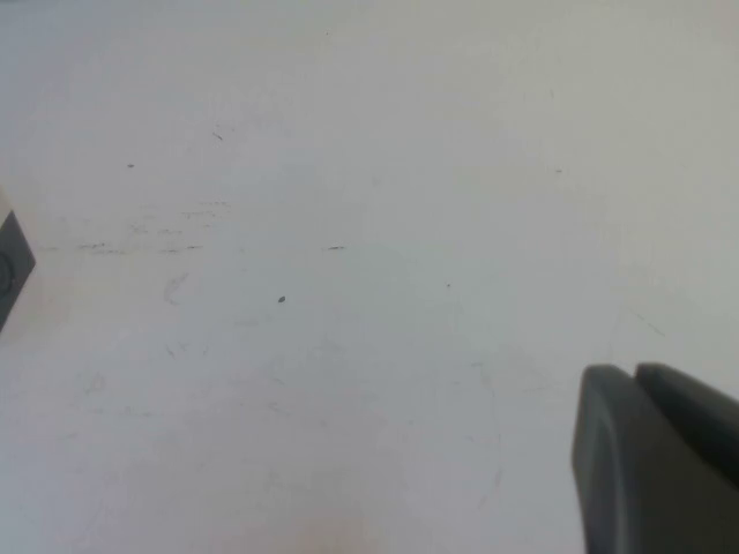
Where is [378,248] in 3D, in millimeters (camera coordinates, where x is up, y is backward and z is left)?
(20, -390, -10)

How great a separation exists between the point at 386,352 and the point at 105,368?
134 mm

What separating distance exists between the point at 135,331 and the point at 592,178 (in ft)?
0.91

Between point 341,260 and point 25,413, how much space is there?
0.17 meters

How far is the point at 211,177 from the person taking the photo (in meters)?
0.44

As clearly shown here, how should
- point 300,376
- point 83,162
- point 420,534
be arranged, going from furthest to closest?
1. point 83,162
2. point 300,376
3. point 420,534

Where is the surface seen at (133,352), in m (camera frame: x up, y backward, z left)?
(-0.033, -0.341, 0.110)

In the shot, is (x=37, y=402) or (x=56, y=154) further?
(x=56, y=154)

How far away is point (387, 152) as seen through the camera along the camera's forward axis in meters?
0.45

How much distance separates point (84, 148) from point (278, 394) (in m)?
0.26

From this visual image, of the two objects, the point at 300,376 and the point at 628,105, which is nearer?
the point at 300,376

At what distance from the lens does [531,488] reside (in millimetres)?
272

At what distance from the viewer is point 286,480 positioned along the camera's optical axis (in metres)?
0.28

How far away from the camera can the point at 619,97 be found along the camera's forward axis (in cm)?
48.3

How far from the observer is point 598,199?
40.9 centimetres

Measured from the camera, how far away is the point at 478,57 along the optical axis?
526 mm

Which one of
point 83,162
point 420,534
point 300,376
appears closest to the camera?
point 420,534

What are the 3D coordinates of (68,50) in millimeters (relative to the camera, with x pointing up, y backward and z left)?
(188, -562, 233)

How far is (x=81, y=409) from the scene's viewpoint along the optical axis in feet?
1.04

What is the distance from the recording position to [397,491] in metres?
0.28

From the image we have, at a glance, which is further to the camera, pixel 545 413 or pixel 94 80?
pixel 94 80

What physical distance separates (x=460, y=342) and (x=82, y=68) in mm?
387

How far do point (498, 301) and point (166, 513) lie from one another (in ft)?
0.61
